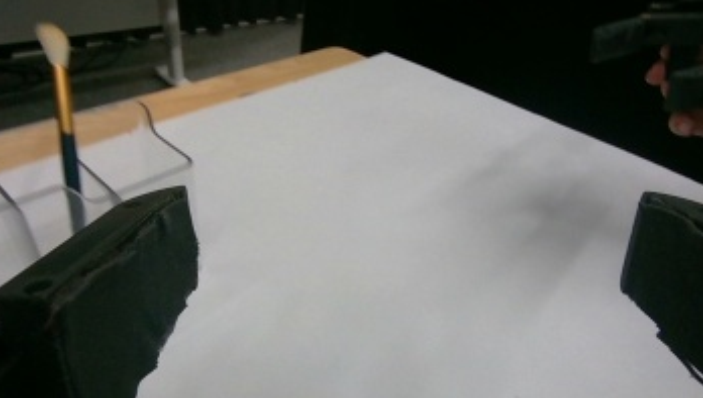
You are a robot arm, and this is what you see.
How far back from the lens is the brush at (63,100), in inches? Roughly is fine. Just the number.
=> 9
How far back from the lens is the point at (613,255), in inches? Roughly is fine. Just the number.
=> 15
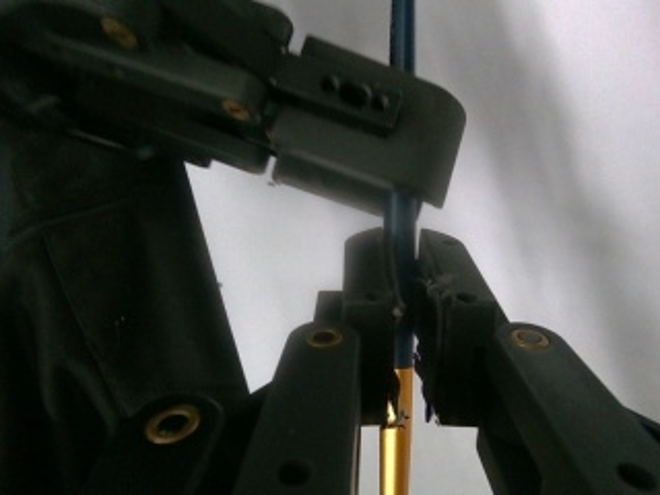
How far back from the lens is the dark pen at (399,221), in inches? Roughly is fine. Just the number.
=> 3
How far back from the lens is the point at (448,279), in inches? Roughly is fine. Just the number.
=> 3
